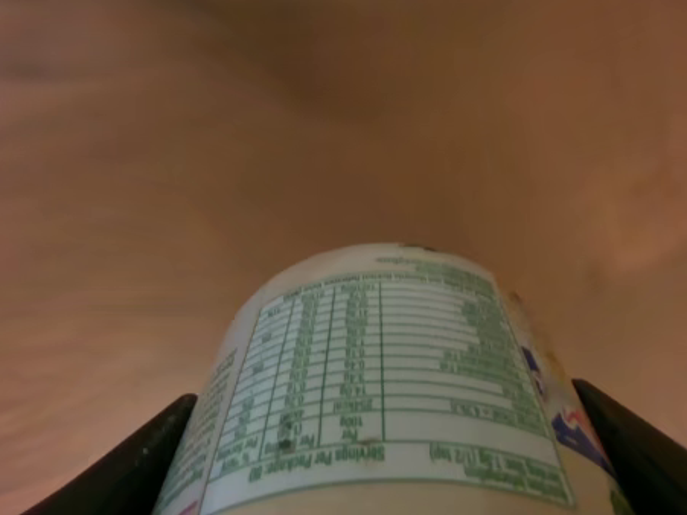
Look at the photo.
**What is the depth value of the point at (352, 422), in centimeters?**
About 6 cm from the camera.

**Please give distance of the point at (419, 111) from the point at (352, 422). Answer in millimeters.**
It comes to 279 mm.

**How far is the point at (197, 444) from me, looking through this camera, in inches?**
Roughly 3 in from the viewpoint.

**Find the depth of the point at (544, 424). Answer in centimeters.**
6 cm.

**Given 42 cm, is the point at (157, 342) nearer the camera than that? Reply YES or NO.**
YES

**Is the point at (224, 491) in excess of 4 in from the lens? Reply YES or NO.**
NO

